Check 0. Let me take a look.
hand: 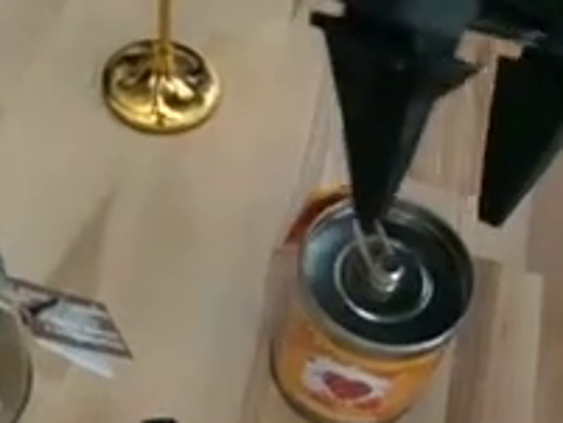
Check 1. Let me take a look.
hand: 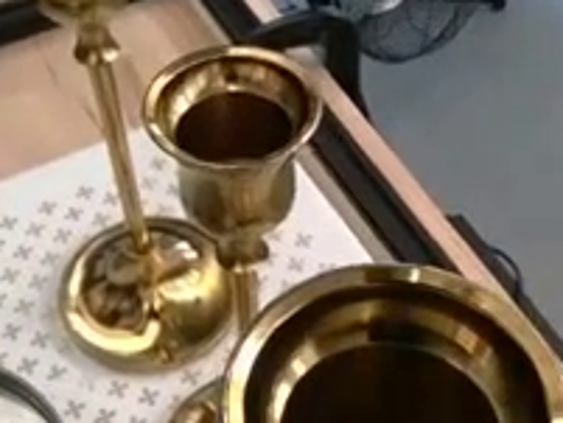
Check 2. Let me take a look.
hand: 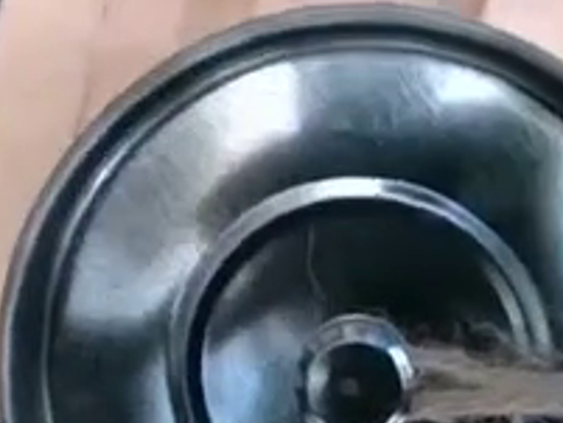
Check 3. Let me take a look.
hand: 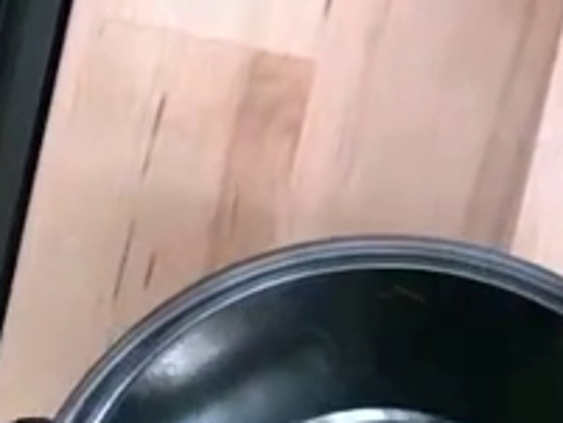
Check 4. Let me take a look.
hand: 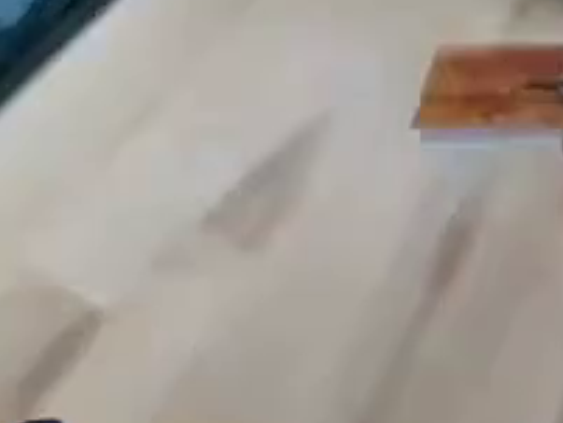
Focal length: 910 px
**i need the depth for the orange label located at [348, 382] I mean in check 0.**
38.2 centimeters

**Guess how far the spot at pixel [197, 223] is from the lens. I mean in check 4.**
43.3 centimeters

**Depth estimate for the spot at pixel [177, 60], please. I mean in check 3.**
18.3 centimeters

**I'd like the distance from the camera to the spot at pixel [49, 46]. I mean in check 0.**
54.1 centimeters

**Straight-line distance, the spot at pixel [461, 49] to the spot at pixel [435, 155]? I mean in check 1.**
31.9 centimeters

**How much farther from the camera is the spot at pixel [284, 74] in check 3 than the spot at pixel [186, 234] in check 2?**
8.3 centimeters

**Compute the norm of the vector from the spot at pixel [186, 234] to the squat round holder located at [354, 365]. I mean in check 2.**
2.2 centimeters

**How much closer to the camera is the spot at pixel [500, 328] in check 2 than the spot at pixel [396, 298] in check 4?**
37.0 centimeters

